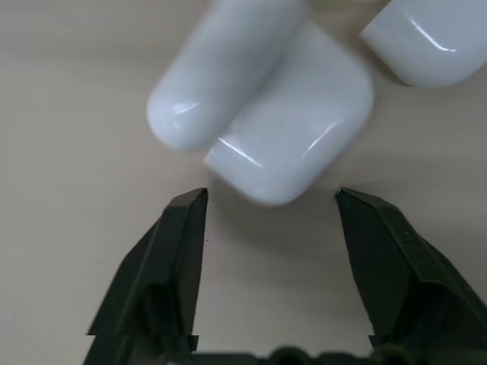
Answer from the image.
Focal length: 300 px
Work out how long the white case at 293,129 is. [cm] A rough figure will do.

5 cm

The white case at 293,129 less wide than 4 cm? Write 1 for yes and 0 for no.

1

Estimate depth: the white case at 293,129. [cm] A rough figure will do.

8 cm

